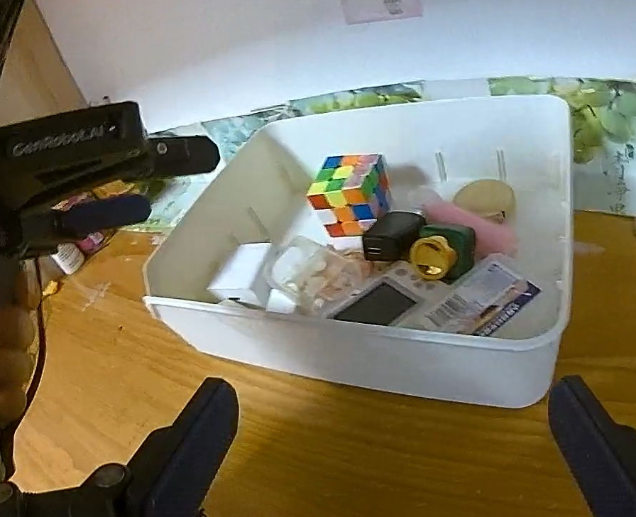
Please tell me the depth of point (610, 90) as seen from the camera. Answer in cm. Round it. 27 centimetres
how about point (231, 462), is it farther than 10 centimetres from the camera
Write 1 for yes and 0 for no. 1
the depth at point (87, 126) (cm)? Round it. 13 centimetres
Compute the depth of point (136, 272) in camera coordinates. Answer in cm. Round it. 53 centimetres
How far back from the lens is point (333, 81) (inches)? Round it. 16 inches
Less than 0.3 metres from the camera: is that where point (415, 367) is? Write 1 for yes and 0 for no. 1
